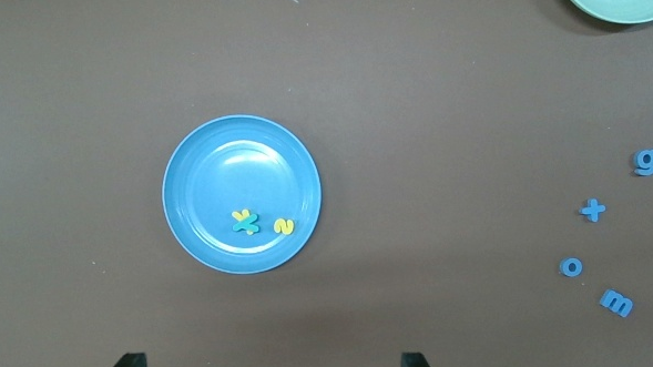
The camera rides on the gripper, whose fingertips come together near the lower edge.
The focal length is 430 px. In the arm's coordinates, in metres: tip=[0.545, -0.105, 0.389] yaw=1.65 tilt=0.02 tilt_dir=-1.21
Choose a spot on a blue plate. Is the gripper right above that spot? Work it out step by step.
Blue plate: at (241, 173)
Spot straight below the gripper: (302, 220)
Offset right in the image ≈ -0.077 m
Offset up in the image ≈ 0.060 m
Image right, in the arm's axes = (cos(yaw), sin(yaw)) = (cos(1.65), sin(1.65)) = (-0.079, 0.997)
Image up, in the arm's axes = (-sin(yaw), cos(yaw)) = (-0.997, -0.079)
Move = offset right × image right + offset up × image up = -0.077 × (-0.079, 0.997) + 0.060 × (-0.997, -0.079) = (-0.054, -0.082) m
New position = tip + move = (0.545, -0.105) + (-0.054, -0.082) = (0.491, -0.187) m
Distance to move = √((-0.054)² + (-0.082)²) = 0.098 m
Lined up (within 0.02 m)? 0.098 ≥ 0.02, so no
